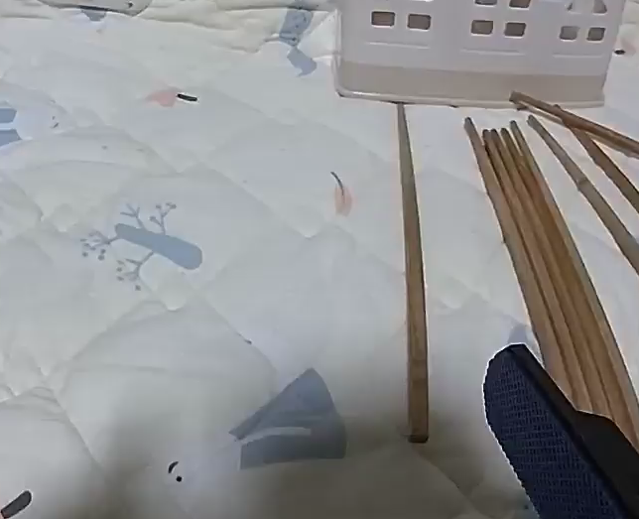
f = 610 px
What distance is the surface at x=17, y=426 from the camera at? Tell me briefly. The range from the camera to the surface at x=17, y=426 is 20.6 centimeters.
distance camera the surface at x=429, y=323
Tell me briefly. The range from the camera to the surface at x=429, y=323 is 25.7 centimeters.
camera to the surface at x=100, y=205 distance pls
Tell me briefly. Relative to the camera, the surface at x=100, y=205 sits at a depth of 29.9 centimeters.
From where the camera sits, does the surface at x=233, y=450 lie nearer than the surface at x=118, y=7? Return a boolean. True
